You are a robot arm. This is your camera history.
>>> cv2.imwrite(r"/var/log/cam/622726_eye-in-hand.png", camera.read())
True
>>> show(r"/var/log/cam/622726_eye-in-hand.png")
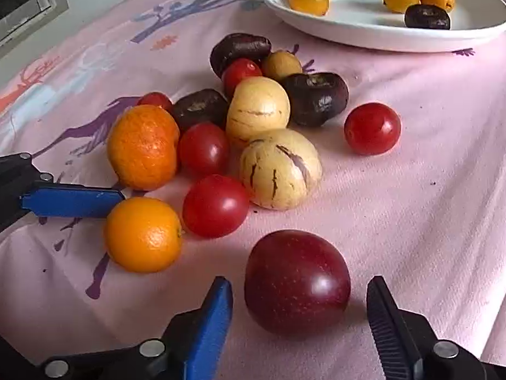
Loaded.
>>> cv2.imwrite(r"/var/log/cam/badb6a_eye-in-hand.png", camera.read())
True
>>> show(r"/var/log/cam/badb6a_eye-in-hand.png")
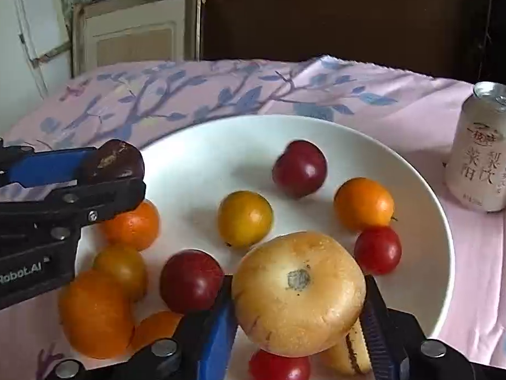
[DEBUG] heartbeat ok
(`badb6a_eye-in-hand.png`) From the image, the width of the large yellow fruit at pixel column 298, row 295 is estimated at 43 mm.
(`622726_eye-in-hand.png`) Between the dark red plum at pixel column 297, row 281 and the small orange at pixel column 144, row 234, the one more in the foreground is the dark red plum.
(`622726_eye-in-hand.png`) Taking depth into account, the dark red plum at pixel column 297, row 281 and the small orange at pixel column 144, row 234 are 71 mm apart.
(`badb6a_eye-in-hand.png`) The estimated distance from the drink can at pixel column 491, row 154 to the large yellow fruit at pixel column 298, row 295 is 185 mm.
